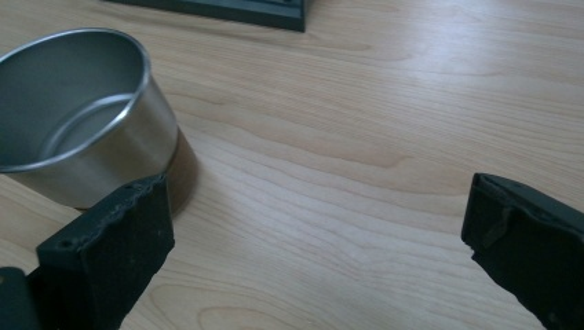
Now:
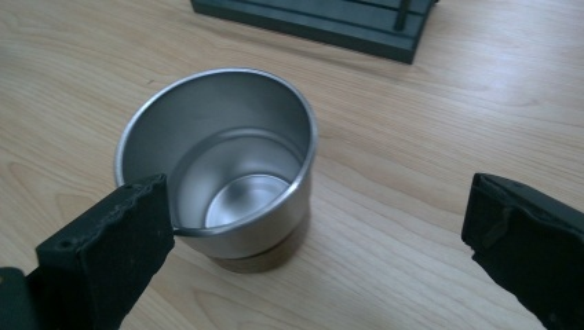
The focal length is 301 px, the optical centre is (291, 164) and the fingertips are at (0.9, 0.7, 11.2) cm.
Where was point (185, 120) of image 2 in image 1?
[49, 86]
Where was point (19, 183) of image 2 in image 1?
out of view
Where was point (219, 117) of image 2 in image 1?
[89, 83]
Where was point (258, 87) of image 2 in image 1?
[116, 48]
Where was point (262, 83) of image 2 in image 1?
[118, 43]
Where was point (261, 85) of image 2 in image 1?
[118, 46]
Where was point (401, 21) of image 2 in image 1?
out of view
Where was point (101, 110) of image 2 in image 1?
out of view
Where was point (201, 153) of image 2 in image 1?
[81, 121]
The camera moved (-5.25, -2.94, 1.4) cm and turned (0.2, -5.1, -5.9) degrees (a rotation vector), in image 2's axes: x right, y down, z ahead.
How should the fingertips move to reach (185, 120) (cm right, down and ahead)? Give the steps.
Same point in image 1: (49, 86)
Lens distortion: small
Without the rotation = (49, 86) rotated by (-0.2, 5.1, 5.9) degrees = (99, 70)
Parallax in x = 99 - 185 = -86 px
Pixels from centre = 99 - 291 = -192 px
Depth = (focal length × move right - pixels from centre × move ahead) / parallax = (301 × (-5.25) - (-192) × 1.4) / (-86) = (-1580.25 - (-268.8)) / (-86) = -1311.45 / (-86) = 15.2 cm
Right of the camera = (x - centre x) × depth / focal length = (185 - 291) × 15.2 / 301 = -5.4 cm
Down from the camera = (y - centre y) × depth / focal length = (120 - 164) × 15.2 / 301 = -2.2 cm
From the fingertips = (right, down, depth) - fingertips = (-5.4, -2.2, 15.2) - (0.9, 0.7, 11.2) = (-6.3, -2.9, 4.0) cm
Between the fingers? no
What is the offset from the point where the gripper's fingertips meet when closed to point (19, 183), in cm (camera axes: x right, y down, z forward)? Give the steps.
Same point in image 1: out of view, so can't triangulate
Depth ≈ 21.8 cm
Right of the camera ≈ -19.9 cm
Down from the camera ≈ 1.4 cm
From the fingertips = (right, down, depth) - fingertips = (-19.9, 1.4, 21.8) - (0.9, 0.7, 11.2) = (-20.8, 0.7, 10.6) cm
Between the fingers? no
